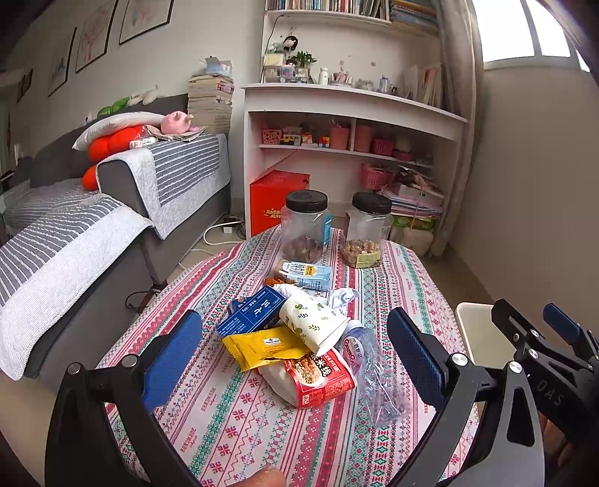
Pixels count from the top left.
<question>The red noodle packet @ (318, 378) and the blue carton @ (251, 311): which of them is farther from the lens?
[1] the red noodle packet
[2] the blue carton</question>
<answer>[2]</answer>
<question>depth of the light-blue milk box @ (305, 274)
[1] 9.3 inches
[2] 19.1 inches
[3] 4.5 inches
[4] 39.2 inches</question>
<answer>[2]</answer>
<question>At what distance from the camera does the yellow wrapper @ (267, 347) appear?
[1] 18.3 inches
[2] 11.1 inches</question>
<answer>[2]</answer>
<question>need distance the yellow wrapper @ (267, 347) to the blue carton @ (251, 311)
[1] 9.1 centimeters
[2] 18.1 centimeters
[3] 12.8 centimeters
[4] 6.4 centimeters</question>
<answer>[4]</answer>
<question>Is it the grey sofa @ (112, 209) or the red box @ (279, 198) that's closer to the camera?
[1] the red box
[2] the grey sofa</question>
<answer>[2]</answer>
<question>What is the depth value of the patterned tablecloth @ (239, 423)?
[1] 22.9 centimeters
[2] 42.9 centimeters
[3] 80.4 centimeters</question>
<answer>[1]</answer>
